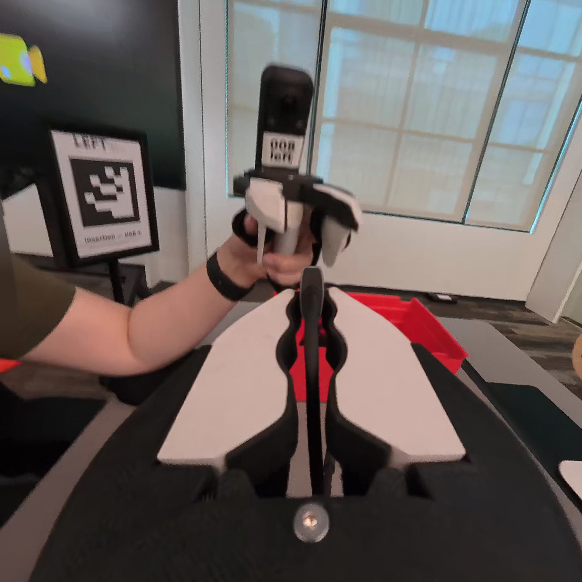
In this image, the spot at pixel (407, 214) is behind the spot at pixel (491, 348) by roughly 226.8 cm.
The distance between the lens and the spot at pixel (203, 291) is 38.9 cm.
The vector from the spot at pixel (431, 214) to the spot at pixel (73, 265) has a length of 291.6 cm.
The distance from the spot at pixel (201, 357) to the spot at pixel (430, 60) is 326.4 cm.
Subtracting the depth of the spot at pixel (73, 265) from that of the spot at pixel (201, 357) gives -68.2 cm.
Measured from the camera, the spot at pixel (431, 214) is 289.4 cm away.
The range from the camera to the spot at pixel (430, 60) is 250.3 cm.
